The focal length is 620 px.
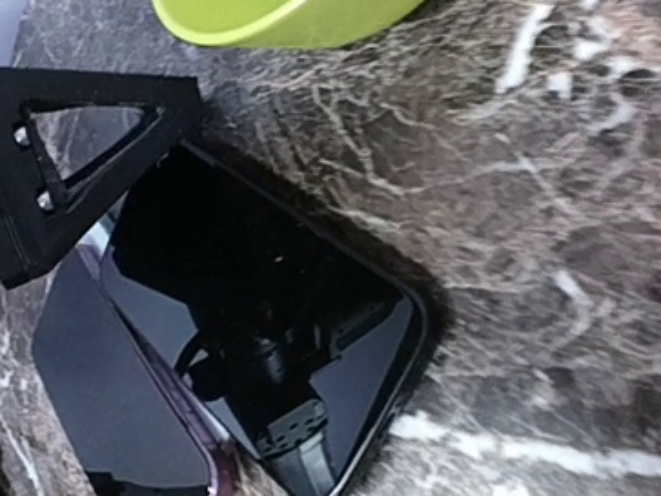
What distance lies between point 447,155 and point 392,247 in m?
0.029

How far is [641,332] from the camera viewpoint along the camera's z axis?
123 millimetres

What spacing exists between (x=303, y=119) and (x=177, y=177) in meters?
0.055

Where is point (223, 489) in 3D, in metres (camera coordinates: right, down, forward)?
(-0.036, 0.079, 0.193)

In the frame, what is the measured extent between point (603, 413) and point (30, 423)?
0.328m

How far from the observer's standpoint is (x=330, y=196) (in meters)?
0.187

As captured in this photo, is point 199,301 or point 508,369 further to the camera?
point 199,301

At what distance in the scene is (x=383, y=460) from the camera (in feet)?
0.544

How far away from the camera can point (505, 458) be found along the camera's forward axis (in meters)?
0.142

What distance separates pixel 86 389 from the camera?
25.0 cm

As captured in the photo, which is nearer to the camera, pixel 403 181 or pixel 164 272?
pixel 403 181

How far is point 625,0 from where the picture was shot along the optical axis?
12.9 centimetres

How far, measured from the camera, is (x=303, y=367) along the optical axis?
6.93 inches

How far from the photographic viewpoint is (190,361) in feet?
0.675

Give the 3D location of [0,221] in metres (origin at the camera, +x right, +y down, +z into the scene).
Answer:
(-0.096, -0.008, 0.165)

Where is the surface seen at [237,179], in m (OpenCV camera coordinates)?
(-0.031, -0.022, 0.204)

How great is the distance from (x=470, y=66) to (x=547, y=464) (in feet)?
0.336

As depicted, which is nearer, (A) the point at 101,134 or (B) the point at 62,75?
(B) the point at 62,75

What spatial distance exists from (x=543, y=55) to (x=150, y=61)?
0.189m

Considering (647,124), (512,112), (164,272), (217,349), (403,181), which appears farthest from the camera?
(164,272)

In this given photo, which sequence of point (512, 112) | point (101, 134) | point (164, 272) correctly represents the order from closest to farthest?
point (512, 112)
point (164, 272)
point (101, 134)

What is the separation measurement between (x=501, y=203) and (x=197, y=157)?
115 mm

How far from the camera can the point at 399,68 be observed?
174mm
